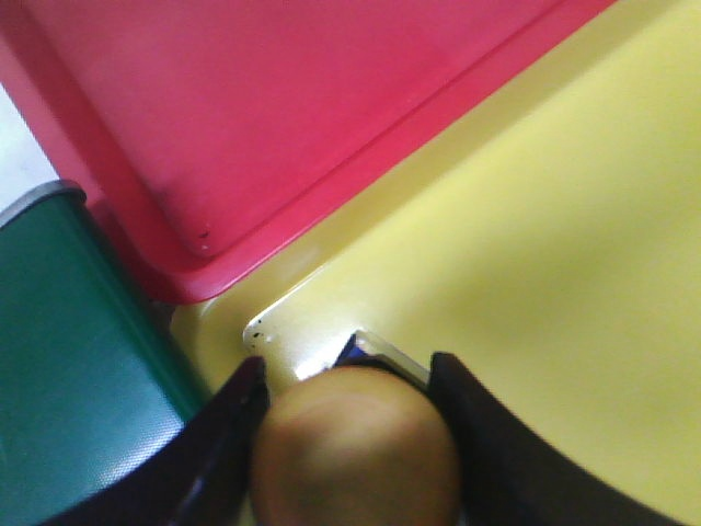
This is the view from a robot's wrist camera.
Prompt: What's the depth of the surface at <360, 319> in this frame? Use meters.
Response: 0.251m.

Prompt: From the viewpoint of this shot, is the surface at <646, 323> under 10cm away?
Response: No.

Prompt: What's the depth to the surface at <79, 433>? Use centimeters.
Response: 19.2cm.

